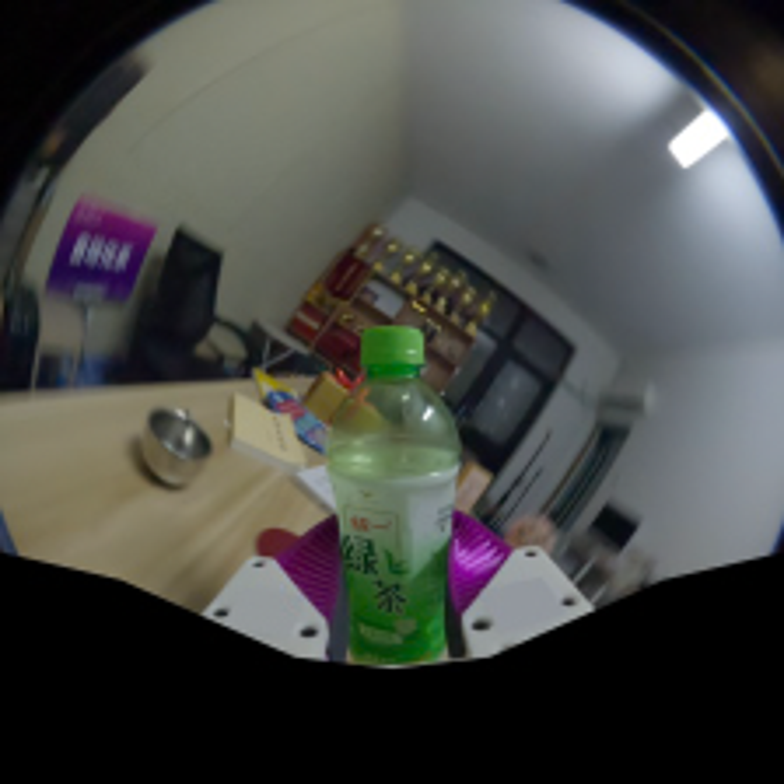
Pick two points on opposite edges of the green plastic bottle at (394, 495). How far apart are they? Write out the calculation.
Physical span: about 4.1 cm
Endpoints: (334, 495), (453, 495)
Span in pixels = 453 - 334 = 119 px
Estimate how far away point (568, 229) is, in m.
2.203
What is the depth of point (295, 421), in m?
0.632
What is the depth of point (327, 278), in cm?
327.9
